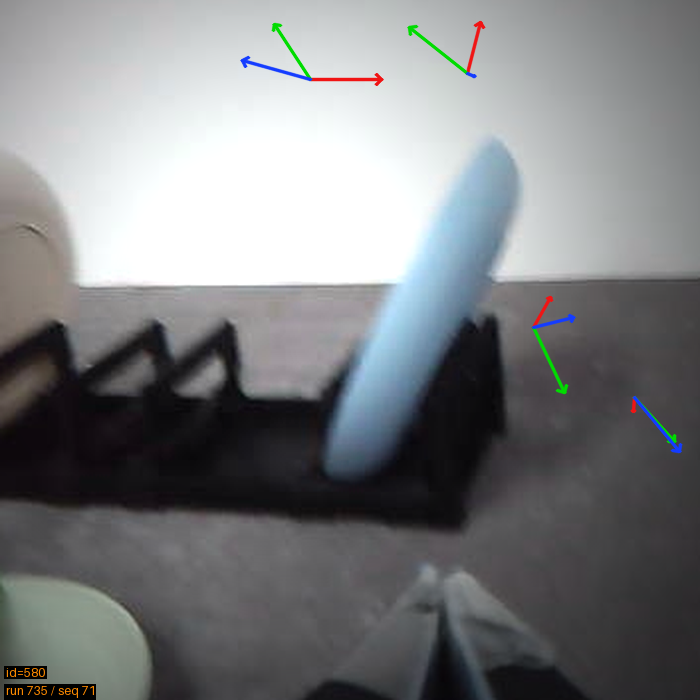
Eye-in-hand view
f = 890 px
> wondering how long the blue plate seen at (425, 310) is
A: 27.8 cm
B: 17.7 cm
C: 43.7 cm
B
